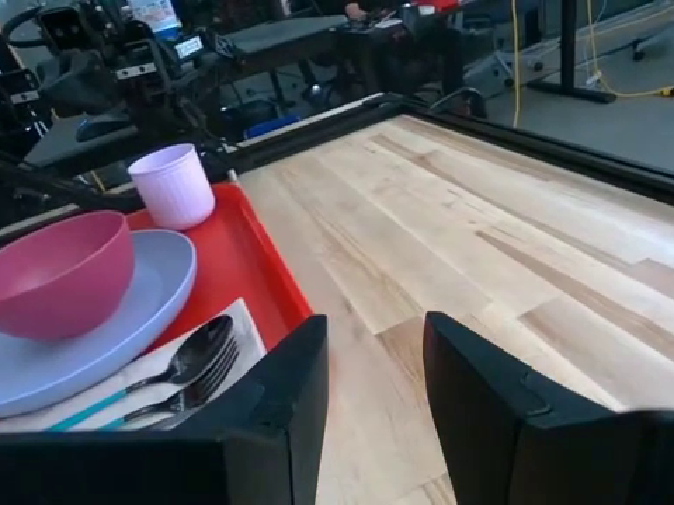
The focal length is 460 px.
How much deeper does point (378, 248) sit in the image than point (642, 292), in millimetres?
about 130 mm
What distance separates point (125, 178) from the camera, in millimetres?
about 908 mm
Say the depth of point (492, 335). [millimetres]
about 313 mm
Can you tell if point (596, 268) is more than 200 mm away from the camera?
yes
